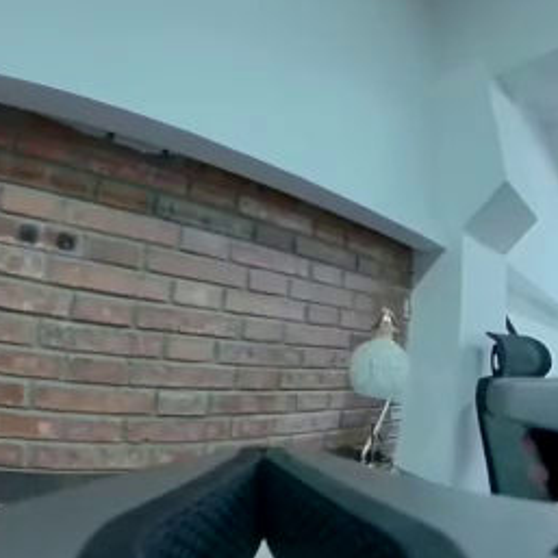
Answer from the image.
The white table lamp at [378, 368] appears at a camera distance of 62.4 centimeters.
